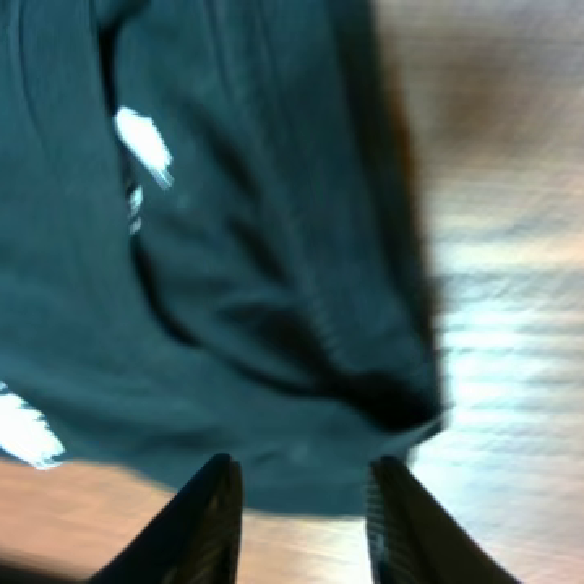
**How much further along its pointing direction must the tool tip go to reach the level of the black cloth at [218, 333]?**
Approximately 69 mm.

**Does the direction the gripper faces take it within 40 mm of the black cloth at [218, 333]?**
Yep

